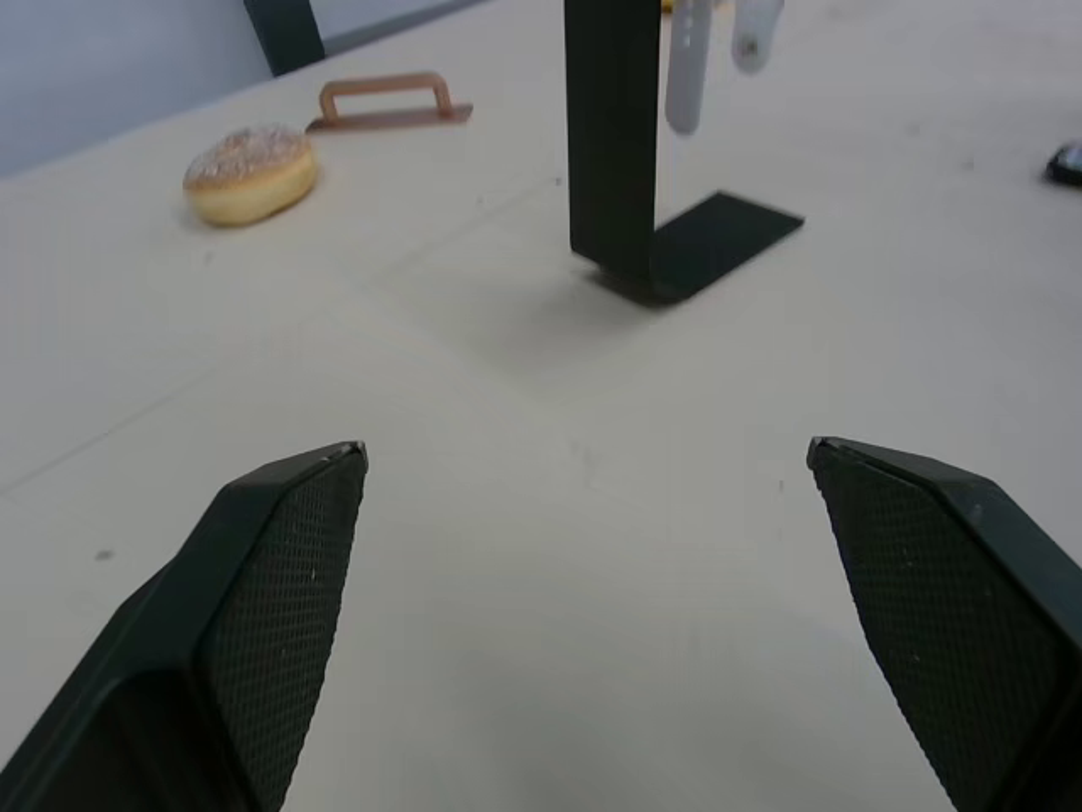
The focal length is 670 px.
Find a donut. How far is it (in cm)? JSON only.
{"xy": [257, 170], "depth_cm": 41.4}
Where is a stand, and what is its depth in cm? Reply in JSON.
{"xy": [614, 34], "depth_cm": 23.5}
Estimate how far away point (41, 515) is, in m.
0.256
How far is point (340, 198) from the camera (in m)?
0.437
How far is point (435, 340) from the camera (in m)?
0.307
